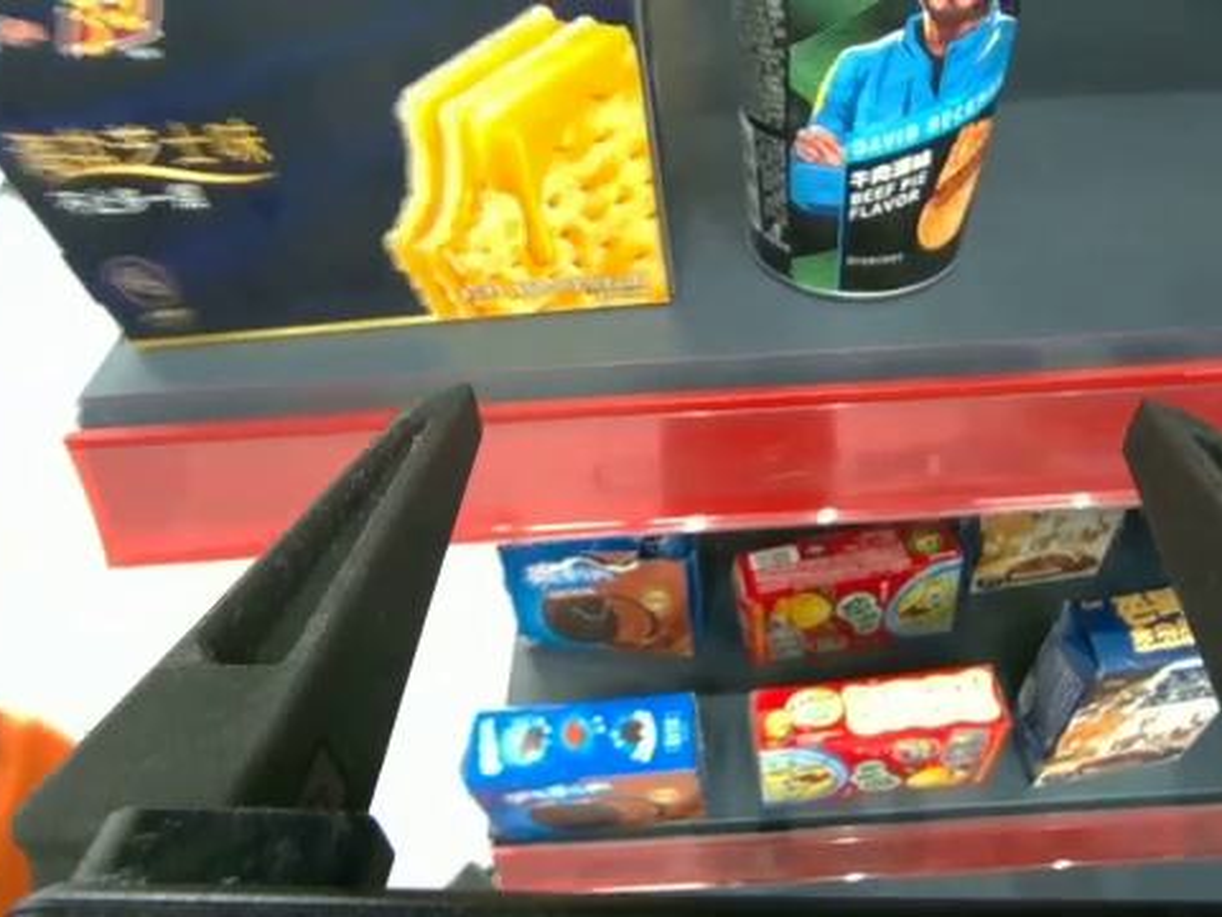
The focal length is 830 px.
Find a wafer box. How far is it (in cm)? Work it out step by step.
Location: (296, 166)
Edges: (3, 170), (655, 170)
Span in pixels = 655 - 3 = 652 px
Physical span: about 17.5 cm
Depth = focal length * physical span / span in pixels = 830 * 17.5 / 652 = 22.3 cm
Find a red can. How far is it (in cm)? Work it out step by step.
Location: (907, 729)
Edges: (759, 749), (1010, 721)
Span in pixels = sqrt((1010 - 759)^2 + (749 - 721)^2) = 253 px
Physical span: about 15.9 cm
Depth = focal length * physical span / span in pixels = 830 * 15.9 / 253 = 52.2 cm
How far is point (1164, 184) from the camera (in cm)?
29.7
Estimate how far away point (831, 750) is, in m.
0.53
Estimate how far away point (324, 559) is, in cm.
9.3
